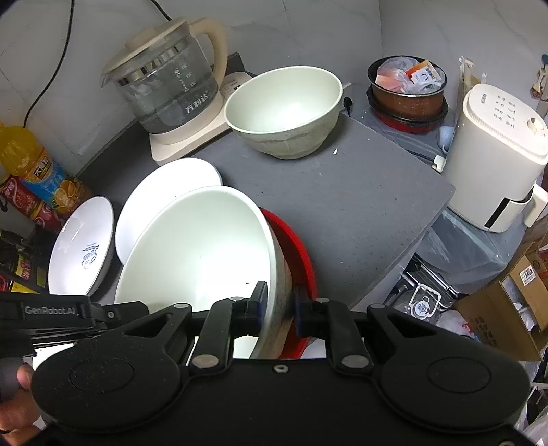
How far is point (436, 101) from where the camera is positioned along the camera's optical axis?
20.30 inches

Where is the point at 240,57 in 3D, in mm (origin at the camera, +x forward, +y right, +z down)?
(487, -93, -384)

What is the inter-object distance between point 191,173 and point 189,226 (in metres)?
0.172

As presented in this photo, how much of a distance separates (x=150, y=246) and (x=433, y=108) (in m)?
0.695

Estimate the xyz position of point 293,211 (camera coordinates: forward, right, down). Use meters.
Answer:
(0.288, 0.014, -0.017)

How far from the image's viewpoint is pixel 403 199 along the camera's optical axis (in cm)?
26.2

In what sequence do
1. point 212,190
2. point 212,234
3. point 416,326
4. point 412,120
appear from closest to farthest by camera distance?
point 416,326 < point 212,190 < point 212,234 < point 412,120

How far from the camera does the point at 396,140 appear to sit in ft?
1.996

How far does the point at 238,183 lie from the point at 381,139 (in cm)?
20.1

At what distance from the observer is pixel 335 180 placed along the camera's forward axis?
29.5 cm

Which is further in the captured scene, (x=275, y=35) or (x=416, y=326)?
(x=275, y=35)

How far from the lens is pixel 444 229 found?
0.496m

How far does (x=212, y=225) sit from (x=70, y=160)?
0.460 meters

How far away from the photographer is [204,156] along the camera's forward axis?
375mm

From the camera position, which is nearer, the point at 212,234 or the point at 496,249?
the point at 212,234

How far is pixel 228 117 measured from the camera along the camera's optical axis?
29.3 centimetres

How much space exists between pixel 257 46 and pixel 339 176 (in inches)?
16.83

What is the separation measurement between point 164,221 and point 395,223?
221 mm

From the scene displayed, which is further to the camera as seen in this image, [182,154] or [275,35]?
[275,35]

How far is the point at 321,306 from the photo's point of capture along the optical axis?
95 millimetres

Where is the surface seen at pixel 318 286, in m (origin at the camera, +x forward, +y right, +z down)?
(0.240, 0.036, 0.059)

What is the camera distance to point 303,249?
17.2 cm

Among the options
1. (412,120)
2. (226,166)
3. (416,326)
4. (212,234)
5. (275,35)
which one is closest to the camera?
(416,326)
